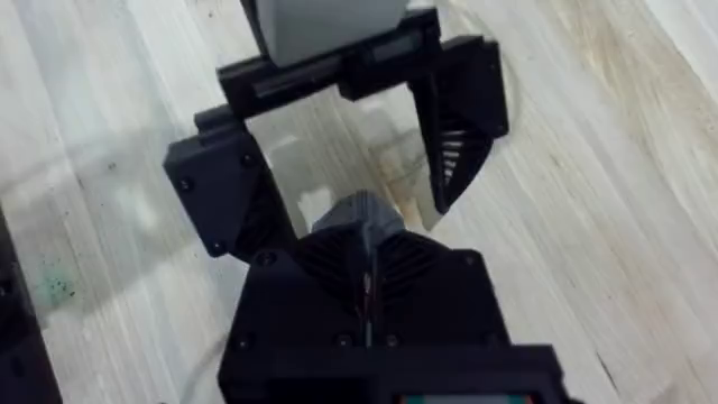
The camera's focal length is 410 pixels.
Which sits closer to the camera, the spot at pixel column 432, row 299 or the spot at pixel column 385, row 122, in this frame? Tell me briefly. The spot at pixel column 432, row 299 is closer.
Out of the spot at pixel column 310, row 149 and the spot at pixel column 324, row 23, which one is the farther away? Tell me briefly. The spot at pixel column 310, row 149 is deeper.
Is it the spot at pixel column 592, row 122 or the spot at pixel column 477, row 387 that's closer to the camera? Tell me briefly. The spot at pixel column 477, row 387 is nearer the lens.
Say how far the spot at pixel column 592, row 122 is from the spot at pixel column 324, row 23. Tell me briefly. 313 mm
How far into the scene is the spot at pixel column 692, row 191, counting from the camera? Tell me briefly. 365 mm from the camera.
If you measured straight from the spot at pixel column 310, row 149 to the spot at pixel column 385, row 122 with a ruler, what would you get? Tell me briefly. 71 mm
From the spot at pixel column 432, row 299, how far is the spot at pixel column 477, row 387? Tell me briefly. The distance is about 39 mm.
